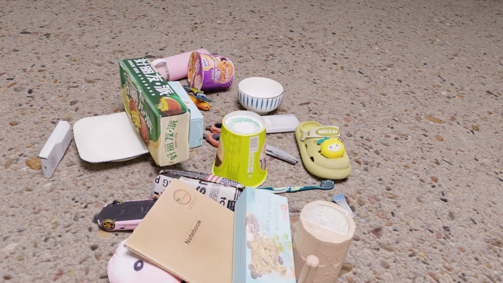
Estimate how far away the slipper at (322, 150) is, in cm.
76.6
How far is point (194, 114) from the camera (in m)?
0.782
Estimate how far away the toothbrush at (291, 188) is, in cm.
68.6
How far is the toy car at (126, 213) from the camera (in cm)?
58.7
